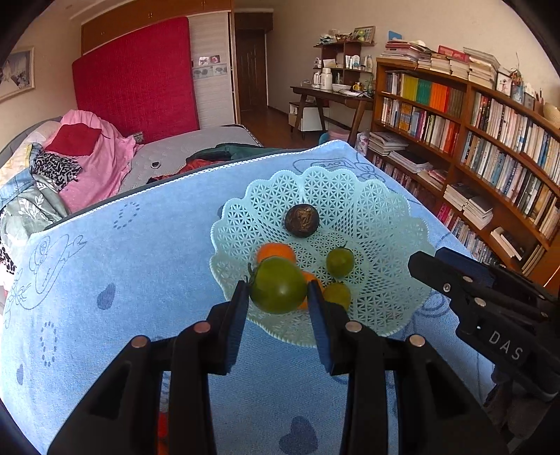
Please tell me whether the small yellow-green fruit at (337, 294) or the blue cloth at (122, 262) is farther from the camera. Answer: The blue cloth, I'd say.
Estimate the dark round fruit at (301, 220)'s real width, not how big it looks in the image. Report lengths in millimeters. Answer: 40mm or so.
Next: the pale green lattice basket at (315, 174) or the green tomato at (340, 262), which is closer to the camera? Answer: Going with the green tomato.
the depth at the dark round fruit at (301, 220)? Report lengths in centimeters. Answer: Looks like 24.4cm.
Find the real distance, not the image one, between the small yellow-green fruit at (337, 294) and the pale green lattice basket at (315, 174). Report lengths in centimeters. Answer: About 15.8cm apart.
